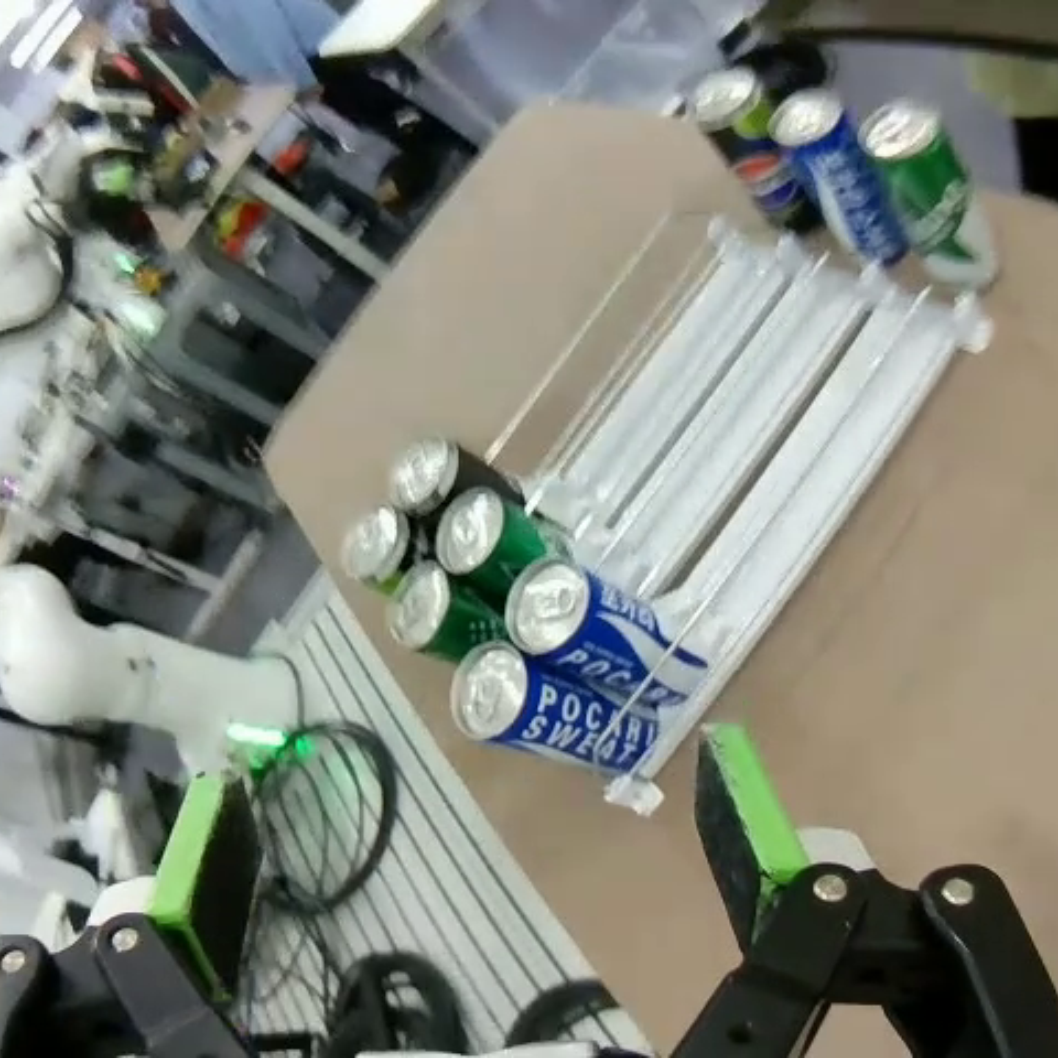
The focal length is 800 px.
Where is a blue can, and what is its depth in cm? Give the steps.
Position in the image: (587, 629)
Opposite edges: (581, 681), (629, 594)
Apparent size = sqrt((629 - 581)^2 + (681 - 594)^2) = 99 px
Real size ≈ 5.3 cm
Depth = focal length * real size / apparent size = 800 * 5.3 / 99 = 42.8 cm
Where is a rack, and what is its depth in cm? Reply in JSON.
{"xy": [754, 402], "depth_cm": 53.9}
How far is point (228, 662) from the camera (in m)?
0.975
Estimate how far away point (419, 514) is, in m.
0.506
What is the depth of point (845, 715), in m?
0.428
